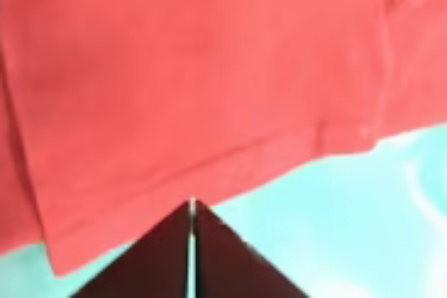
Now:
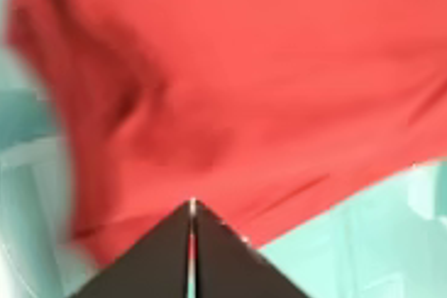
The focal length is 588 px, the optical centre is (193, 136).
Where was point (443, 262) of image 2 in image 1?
[389, 225]
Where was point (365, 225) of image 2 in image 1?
[299, 176]
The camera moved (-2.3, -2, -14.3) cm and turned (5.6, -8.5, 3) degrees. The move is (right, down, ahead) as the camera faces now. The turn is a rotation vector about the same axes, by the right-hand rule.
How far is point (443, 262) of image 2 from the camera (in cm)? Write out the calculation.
Same point in image 1: (389, 225)
Lens distortion: small
Corrected for the turn = (389, 225) rotated by (-5.6, 8.5, -3) degrees = (503, 279)
Disparity in x = 503 - 443 = 60 px
Pixels from centre = 503 - 193 = 310 px
Depth = (focal length · move right - pixels from centre · move ahead) / disparity = (588 · (-2.3) - 310 · (-14.3)) / 60 = (-1352.4 - (-4433)) / 60 = 3080.6 / 60 = 51.3 cm
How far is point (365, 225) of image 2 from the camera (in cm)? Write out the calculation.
Same point in image 1: (299, 176)
Lens distortion: small
Corrected for the turn = (299, 176) rotated by (-5.6, 8.5, -3) degrees = (398, 229)
Disparity in x = 398 - 365 = 33 px
Pixels from centre = 398 - 193 = 205 px
Depth = (focal length · move right - pixels from centre · move ahead) / disparity = (588 · (-2.3) - 205 · (-14.3)) / 33 = (-1352.4 - (-2931.5)) / 33 = 1579.1 / 33 = 47.9 cm
